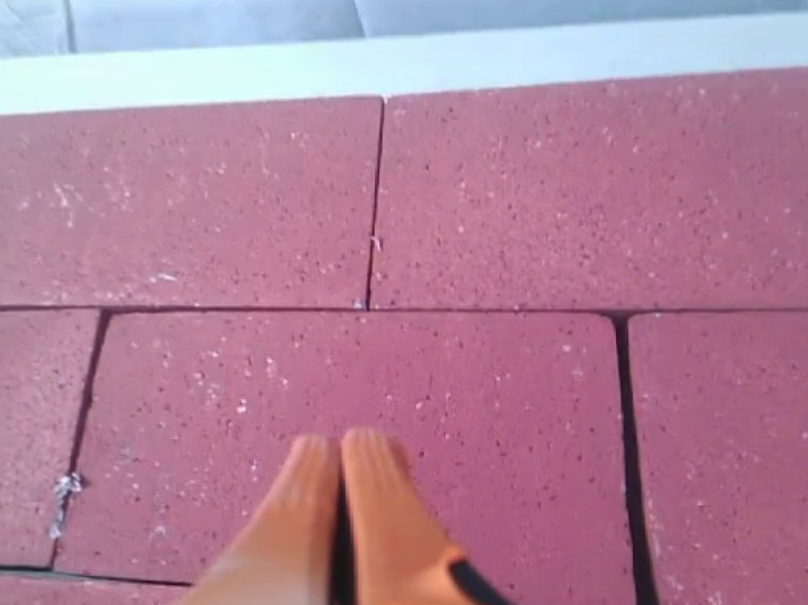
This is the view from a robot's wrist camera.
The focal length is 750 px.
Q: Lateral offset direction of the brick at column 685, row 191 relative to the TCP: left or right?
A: right
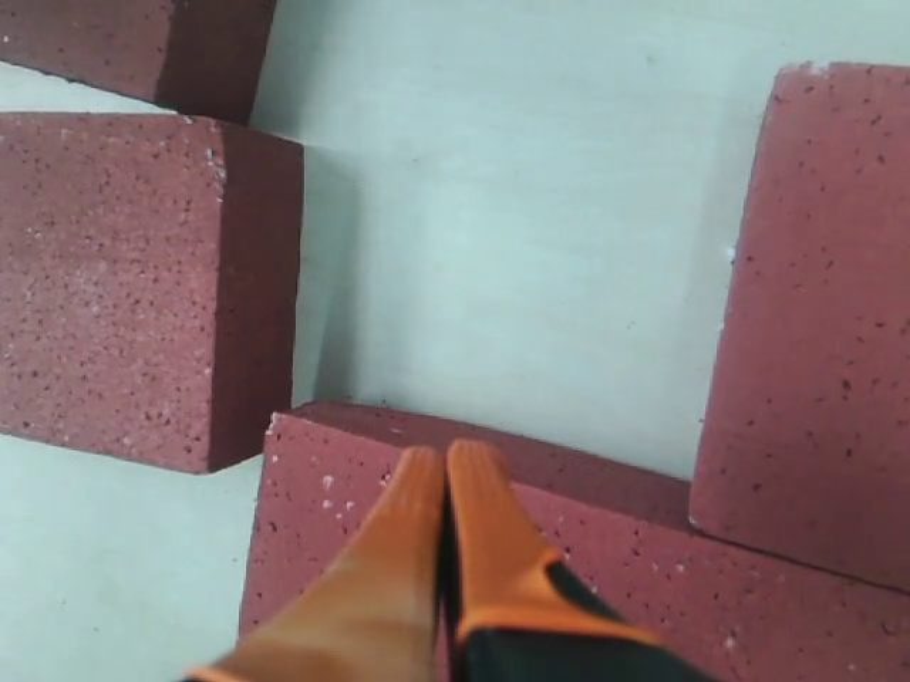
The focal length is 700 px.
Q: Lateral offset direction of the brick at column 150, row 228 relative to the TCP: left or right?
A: left
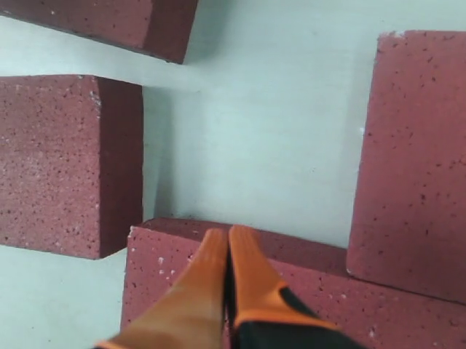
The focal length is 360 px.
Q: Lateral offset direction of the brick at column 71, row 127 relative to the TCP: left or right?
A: left
